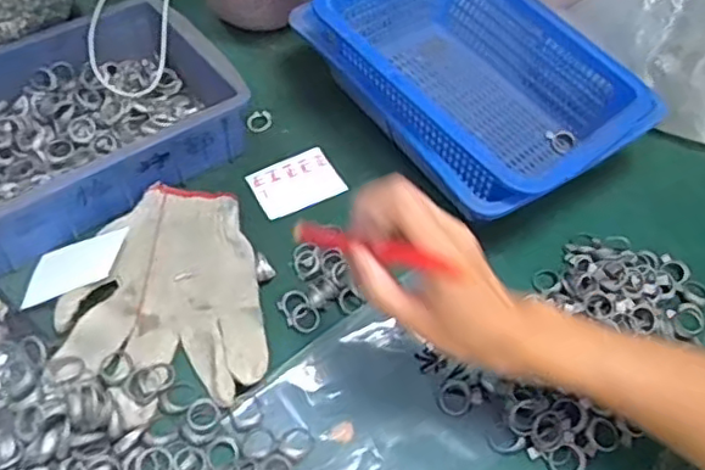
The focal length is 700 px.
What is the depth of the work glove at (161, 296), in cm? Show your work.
Opposite edges: (219, 193), (220, 406)
Physical span ~ 15.8 cm
Apparent span = sqrt((220 - 219)**2 + (406 - 193)**2) = 213 px
Distance from the camera = focal length * physical span / apparent span = 700 * 15.8 / 213 = 51.9 cm
